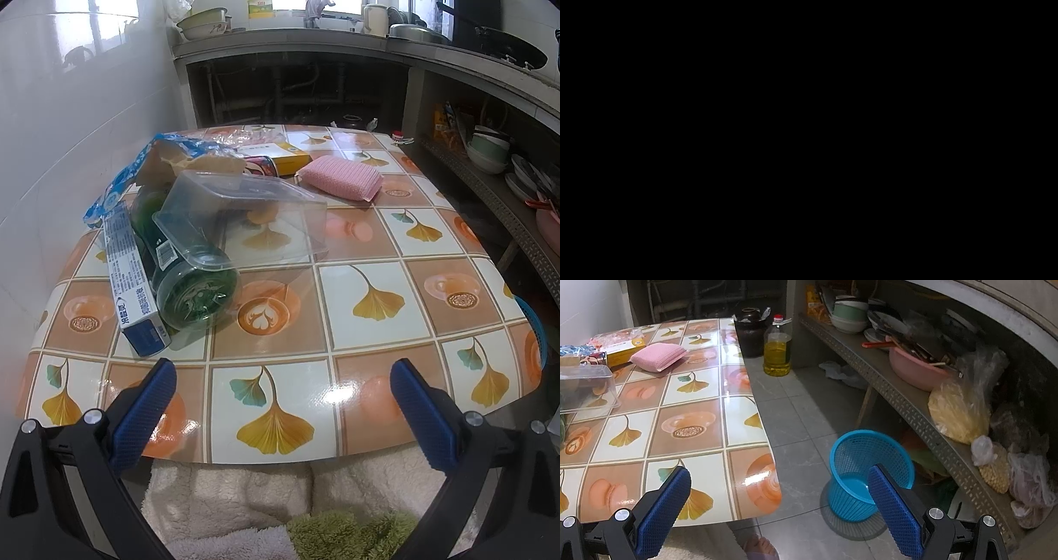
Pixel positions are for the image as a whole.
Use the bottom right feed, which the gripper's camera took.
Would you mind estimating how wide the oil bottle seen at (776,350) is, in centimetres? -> roughly 14.9 centimetres
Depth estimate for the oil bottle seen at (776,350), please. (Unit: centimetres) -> Roughly 119.8 centimetres from the viewpoint.
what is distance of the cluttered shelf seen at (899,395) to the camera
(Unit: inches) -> Somewhere near 21.7 inches.
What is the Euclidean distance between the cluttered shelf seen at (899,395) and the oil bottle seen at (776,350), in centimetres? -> approx 79.3 centimetres
